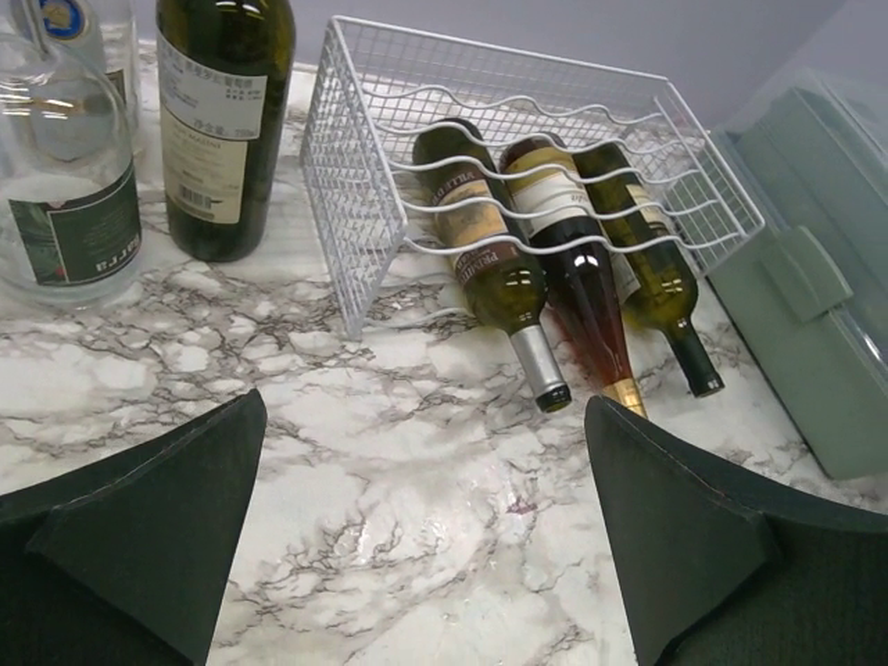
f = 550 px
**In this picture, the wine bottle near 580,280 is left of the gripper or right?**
Confirmed: right.

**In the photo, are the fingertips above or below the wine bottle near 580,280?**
In the photo, the fingertips are below the wine bottle near 580,280.

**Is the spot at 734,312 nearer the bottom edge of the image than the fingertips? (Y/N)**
N.

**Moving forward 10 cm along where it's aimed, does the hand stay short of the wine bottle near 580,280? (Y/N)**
Y

